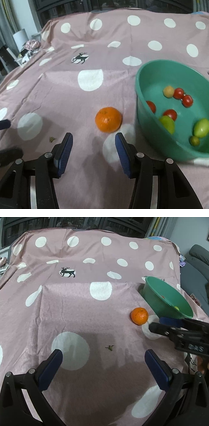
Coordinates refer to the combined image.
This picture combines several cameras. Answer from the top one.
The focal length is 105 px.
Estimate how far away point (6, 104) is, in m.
0.289
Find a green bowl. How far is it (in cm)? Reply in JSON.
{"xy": [179, 149], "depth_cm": 7.7}
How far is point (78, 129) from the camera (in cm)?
19.4
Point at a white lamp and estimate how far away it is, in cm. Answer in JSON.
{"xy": [20, 37], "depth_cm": 73.5}
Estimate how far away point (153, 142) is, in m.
0.126
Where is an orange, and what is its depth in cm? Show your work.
Location: (108, 119)
Edges: (95, 120), (122, 120)
Apparent span = 122 - 95 = 27 px
Physical span: about 4.4 cm
Depth = focal length * physical span / apparent span = 105 * 4.4 / 27 = 17.1 cm
